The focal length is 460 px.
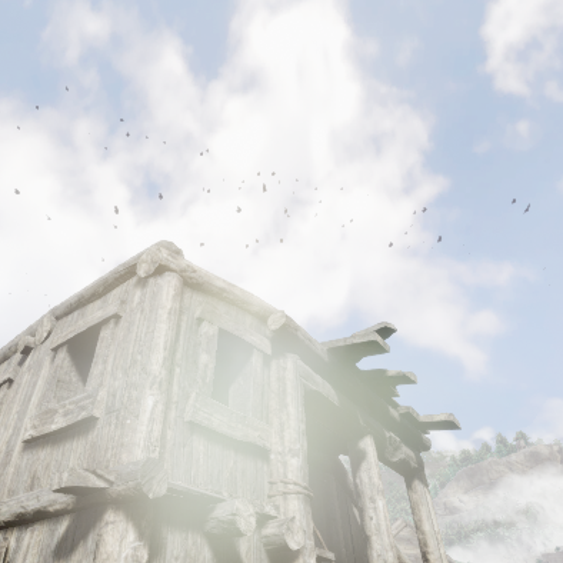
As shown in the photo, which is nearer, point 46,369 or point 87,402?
point 87,402

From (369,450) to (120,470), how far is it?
4.83 m

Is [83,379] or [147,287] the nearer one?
[147,287]

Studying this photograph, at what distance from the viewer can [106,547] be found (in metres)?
3.09

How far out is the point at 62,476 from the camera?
320 centimetres

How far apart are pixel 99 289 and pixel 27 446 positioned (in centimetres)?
205

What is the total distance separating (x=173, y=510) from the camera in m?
3.71

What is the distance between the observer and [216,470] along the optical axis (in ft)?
14.4

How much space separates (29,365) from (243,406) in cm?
306

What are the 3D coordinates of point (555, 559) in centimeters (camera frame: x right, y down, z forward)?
(4474, 4613, 7377)

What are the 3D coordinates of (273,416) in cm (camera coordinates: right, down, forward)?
(-11, 174, 561)

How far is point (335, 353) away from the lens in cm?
694

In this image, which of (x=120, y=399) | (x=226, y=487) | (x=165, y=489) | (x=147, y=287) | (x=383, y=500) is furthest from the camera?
(x=383, y=500)

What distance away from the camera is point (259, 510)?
4.51m

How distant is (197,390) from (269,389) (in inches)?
59.4

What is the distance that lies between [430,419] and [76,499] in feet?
21.9

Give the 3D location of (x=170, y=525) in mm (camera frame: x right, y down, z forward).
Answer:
(-941, 2079, 3615)

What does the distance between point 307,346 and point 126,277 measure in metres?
2.66

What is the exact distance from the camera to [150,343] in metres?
4.40

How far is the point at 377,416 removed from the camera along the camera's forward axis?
8.07m

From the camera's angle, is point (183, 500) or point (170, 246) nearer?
point (183, 500)

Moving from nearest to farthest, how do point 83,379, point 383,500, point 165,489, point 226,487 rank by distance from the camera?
point 165,489 → point 226,487 → point 83,379 → point 383,500

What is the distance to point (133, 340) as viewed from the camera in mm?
4518
